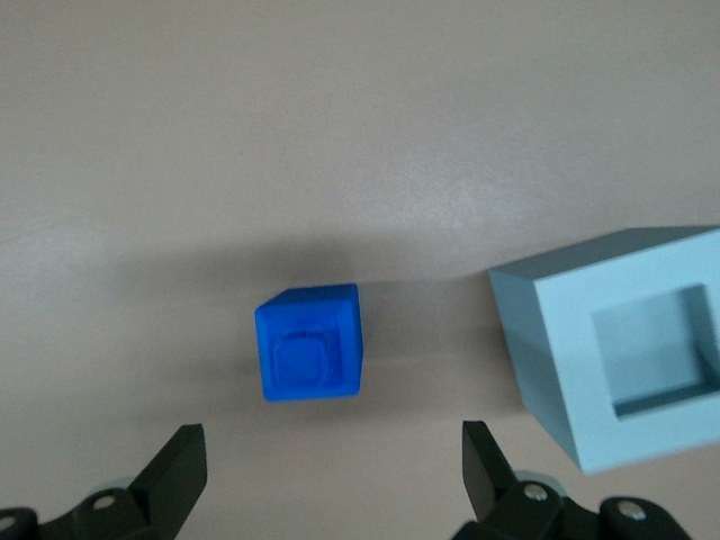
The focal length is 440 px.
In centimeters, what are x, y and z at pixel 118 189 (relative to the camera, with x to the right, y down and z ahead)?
(-15.2, -5.0, 26.5)

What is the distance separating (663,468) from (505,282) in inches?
6.44

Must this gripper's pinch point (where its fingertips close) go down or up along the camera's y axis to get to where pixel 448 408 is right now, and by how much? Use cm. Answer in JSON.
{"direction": "down", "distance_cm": 3.2}

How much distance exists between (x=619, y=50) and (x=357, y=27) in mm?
155

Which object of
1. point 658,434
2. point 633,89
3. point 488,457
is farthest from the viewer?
point 633,89

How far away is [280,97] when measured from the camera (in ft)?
0.852

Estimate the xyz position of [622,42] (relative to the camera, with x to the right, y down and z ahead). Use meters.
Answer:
(0.151, -0.134, 0.252)

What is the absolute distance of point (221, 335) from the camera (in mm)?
269

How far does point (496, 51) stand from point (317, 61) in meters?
0.106

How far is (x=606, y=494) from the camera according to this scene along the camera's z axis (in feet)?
0.878

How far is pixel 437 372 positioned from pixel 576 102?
0.597ft

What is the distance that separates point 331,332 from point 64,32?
249 mm

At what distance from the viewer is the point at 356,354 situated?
19.8cm

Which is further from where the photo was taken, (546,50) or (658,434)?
(546,50)

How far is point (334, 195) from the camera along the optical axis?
0.262 m

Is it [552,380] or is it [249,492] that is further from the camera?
[249,492]

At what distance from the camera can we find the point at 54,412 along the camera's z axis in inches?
10.80

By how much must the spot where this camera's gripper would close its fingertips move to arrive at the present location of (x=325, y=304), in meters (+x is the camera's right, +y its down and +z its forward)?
(-0.008, -0.038, 0.043)

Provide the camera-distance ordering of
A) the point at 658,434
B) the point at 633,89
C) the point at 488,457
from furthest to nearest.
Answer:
the point at 633,89 > the point at 658,434 > the point at 488,457

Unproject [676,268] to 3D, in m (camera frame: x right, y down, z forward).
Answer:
(0.133, -0.001, 0.183)

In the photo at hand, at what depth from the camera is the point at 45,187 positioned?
0.874 feet

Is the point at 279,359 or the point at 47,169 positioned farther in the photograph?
the point at 47,169

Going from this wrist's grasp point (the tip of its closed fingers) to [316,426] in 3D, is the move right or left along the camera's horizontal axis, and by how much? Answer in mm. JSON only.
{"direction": "left", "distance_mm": 21}

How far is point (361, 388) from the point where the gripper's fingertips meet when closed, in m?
0.116

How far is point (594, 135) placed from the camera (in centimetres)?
25.6

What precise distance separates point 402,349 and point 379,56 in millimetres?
176

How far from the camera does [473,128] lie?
258mm
